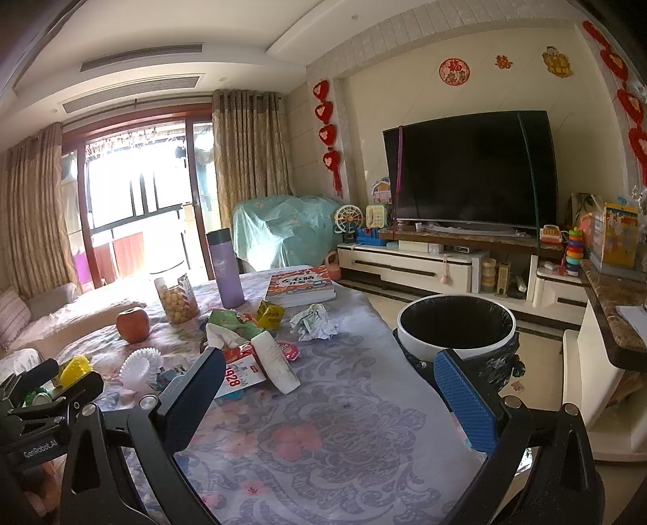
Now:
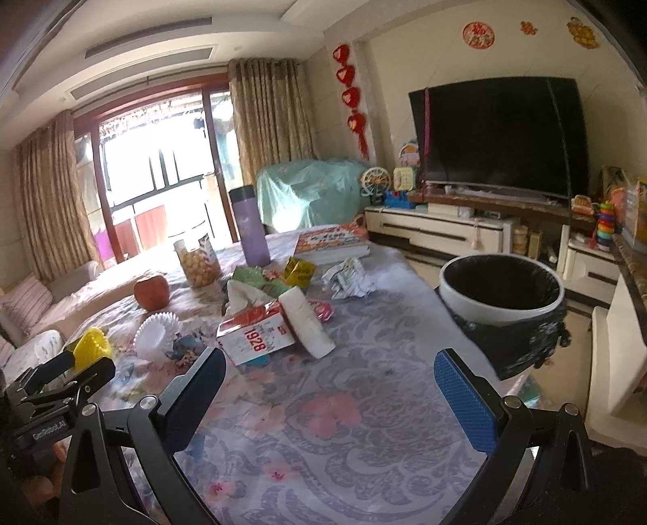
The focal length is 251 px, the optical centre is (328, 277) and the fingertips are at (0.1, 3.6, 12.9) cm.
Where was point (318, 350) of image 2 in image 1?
[286, 386]
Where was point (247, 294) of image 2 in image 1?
[223, 336]
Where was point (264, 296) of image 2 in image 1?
[238, 338]
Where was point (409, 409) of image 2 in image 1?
[362, 436]
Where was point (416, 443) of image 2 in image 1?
[369, 464]
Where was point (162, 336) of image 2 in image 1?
[146, 369]
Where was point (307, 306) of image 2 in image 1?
[276, 349]
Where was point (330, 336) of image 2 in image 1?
[295, 374]
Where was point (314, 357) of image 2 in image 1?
[282, 392]
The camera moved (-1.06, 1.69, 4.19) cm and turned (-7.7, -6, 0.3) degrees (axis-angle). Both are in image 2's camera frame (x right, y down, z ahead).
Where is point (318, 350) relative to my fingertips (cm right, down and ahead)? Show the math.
Same point in image 1: (286, 386)
Lens distortion: small
Corrected for the turn = (286, 386) rotated by (7.7, 6, -0.3) degrees = (314, 347)
Parallax in x = 314 - 318 = -4 px, too small to triangulate
Depth by eye ≈ 26.3 cm
Right of the camera ≈ -1.0 cm
Down from the camera ≈ 7.8 cm
Offset = (right, down, depth) - fingertips = (-1.0, 7.8, 26.3) - (0.1, 3.6, 12.9) = (-1.1, 4.2, 13.4) cm
Between the fingers? no
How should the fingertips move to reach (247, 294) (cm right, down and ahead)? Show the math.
Same point in image 1: (223, 336)
Lens distortion: small
Corrected for the turn = (223, 336) rotated by (7.7, 6, -0.3) degrees = (255, 300)
Parallax in x = 255 - 247 = 8 px, too small to triangulate
Depth by eye ≈ 30.1 cm
Right of the camera ≈ -10.1 cm
Down from the camera ≈ 2.1 cm
Offset = (right, down, depth) - fingertips = (-10.1, 2.1, 30.1) - (0.1, 3.6, 12.9) = (-10.2, -1.5, 17.2) cm
Between the fingers? no
